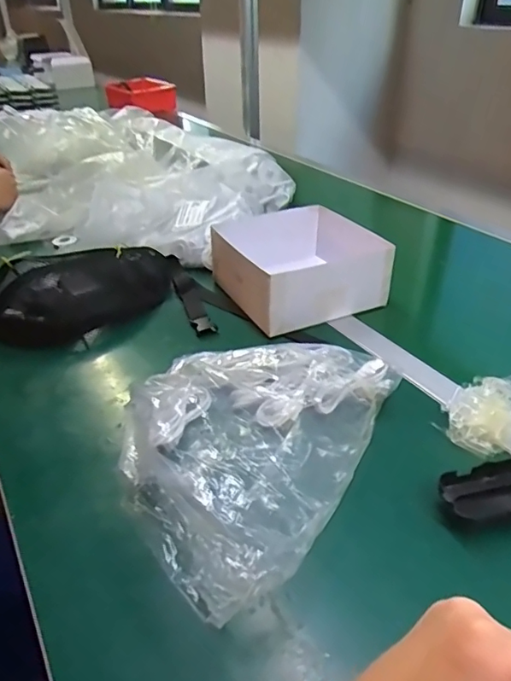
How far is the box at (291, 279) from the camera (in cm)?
79.2
